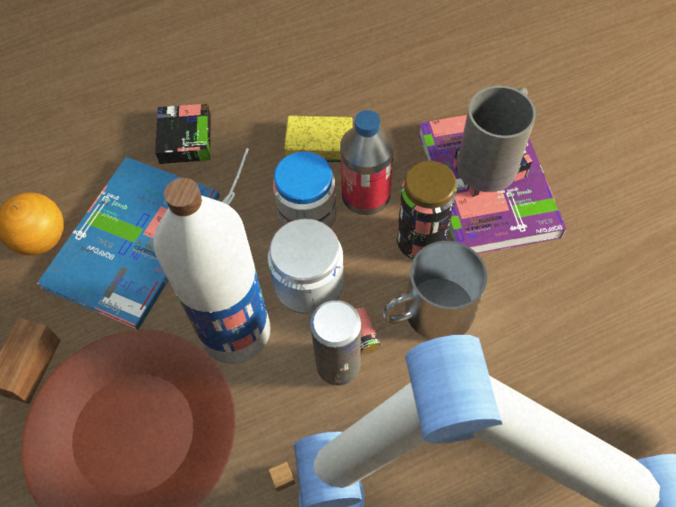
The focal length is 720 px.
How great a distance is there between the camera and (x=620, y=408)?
0.83 metres

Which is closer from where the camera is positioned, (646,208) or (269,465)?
(269,465)

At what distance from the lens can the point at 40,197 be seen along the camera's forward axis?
91.6cm

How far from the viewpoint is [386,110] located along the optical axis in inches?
41.43

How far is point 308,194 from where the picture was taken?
34.21 inches

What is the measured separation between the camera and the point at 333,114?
105.2 centimetres

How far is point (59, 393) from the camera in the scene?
84.3cm

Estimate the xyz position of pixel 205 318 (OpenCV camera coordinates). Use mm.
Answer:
(-139, 68, 751)

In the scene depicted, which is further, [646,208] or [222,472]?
[646,208]

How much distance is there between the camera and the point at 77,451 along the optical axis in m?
0.82

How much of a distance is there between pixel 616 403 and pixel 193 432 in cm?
49.2

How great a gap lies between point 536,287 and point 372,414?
17.04 inches

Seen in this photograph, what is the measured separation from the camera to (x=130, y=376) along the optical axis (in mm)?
861

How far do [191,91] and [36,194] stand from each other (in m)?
0.29

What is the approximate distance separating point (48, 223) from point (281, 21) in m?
0.50

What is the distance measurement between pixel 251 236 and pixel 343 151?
0.18 metres

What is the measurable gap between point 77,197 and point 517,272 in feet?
1.99

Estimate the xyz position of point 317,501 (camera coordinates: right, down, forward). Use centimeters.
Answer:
(-1.8, 21.3, 61.6)

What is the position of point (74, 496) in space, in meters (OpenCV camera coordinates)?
(-0.291, 0.269, 0.789)

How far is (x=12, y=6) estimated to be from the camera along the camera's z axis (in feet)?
3.86
